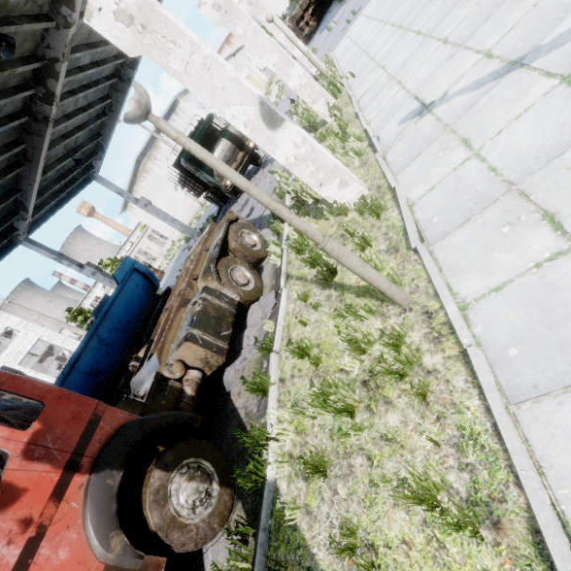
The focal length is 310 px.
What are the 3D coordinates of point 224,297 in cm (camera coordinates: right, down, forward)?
(-123, 24, 629)

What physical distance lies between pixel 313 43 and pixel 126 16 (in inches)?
1232

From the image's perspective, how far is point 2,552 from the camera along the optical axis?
2.83 m

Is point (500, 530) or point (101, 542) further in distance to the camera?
point (101, 542)

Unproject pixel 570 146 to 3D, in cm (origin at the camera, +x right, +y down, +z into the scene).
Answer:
(268, -131, 295)

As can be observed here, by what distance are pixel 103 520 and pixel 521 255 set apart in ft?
16.3

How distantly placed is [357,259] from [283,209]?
0.97 m

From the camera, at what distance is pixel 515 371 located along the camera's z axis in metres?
2.40

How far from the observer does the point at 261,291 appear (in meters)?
7.54

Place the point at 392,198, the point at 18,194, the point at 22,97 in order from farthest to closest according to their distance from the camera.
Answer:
1. the point at 18,194
2. the point at 22,97
3. the point at 392,198

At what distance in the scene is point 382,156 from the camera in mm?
5963

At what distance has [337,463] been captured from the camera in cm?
331

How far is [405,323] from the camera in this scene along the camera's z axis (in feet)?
11.5

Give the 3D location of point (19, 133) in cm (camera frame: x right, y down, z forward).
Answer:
(-969, -555, 1122)

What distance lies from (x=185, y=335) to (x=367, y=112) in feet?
22.8

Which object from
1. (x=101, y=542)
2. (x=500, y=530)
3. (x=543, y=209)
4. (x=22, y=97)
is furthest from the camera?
(x=22, y=97)

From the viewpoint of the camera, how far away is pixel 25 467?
3.23m

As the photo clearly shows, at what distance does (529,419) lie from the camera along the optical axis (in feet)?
7.17

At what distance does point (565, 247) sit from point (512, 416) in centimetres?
144

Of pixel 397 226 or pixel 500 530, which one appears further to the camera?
pixel 397 226

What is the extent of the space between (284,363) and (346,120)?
22.3 ft

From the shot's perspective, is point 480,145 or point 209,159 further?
point 480,145

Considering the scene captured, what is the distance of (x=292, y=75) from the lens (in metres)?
9.56
